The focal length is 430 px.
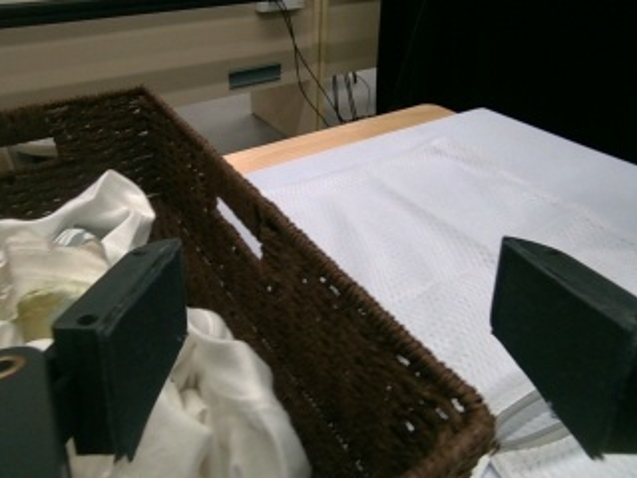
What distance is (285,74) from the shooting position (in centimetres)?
164.5

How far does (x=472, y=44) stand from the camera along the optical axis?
1345mm

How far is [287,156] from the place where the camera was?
0.545 meters

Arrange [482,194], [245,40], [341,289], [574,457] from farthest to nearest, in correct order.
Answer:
1. [245,40]
2. [482,194]
3. [574,457]
4. [341,289]

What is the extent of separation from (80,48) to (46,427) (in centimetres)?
145.6

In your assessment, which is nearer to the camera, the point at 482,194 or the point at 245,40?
the point at 482,194

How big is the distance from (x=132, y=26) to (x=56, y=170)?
3.662 feet

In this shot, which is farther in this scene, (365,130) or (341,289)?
(365,130)

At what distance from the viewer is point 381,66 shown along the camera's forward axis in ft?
5.193

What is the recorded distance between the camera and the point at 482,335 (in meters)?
0.316

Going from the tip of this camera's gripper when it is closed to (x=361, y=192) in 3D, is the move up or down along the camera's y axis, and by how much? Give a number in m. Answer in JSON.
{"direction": "up", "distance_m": 0.058}

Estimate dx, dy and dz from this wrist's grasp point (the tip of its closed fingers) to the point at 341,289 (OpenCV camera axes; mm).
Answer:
(7, 15, 82)

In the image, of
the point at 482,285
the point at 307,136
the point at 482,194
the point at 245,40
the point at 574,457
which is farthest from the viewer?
the point at 245,40

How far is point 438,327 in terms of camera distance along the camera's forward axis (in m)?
0.320

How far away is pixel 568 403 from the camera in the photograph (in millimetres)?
79

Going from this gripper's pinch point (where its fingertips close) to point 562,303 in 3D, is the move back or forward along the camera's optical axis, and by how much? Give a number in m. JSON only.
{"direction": "back", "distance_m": 0.034}

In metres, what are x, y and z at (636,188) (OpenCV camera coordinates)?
(0.347, -0.056, 0.491)

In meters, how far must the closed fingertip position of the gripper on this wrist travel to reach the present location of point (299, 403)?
0.173

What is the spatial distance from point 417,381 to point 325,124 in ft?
5.920

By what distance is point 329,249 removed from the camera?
38.8cm

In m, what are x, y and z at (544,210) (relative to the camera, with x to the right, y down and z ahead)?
(0.228, -0.029, 0.449)

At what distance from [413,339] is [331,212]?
0.897 feet

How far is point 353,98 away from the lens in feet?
6.616

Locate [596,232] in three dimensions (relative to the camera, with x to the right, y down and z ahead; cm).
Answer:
(26.1, -0.7, 42.0)

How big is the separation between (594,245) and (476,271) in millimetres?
123

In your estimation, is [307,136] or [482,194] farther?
[307,136]

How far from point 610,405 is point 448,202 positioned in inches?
15.81
